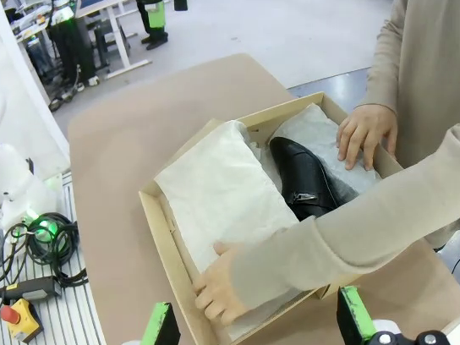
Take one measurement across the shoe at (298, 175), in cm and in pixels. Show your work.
Physical size ≈ 6.8 cm
Edges: (282, 183), (321, 166)
Size in the image = √((321 − 282)² + (183 − 166)²) = 43 px
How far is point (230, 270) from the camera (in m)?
0.364
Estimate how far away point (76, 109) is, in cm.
226.0
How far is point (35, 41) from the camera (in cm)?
213.6
